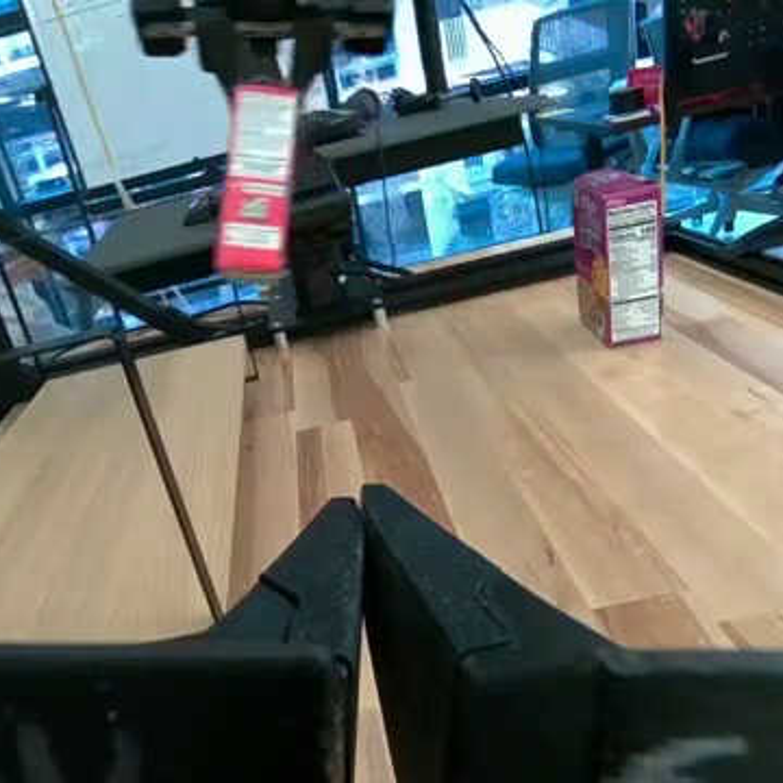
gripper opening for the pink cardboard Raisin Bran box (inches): 2.6
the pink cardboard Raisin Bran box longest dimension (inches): 5.2
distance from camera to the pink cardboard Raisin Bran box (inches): 20.2
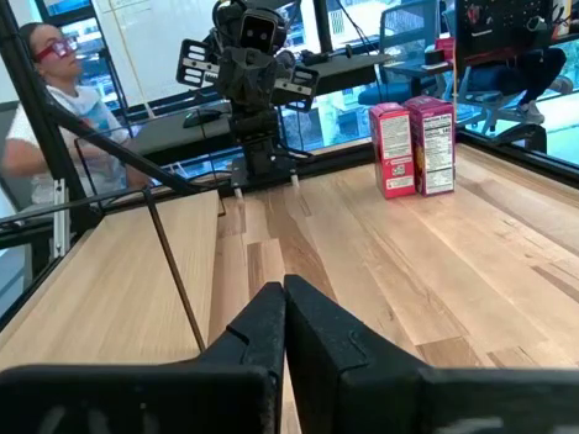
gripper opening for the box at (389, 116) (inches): 1.9
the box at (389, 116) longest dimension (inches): 5.2
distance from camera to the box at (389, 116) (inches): 21.2
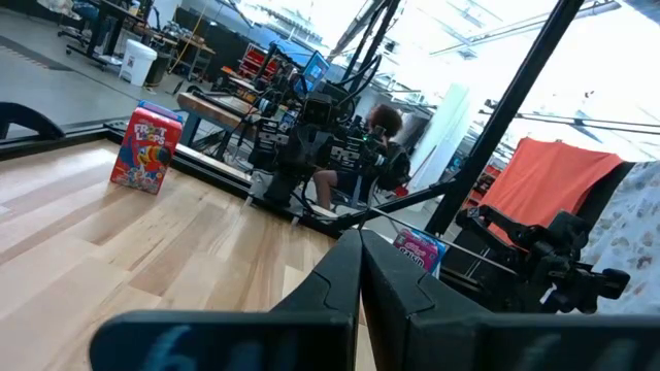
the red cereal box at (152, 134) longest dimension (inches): 5.4
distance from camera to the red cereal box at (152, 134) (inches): 20.4
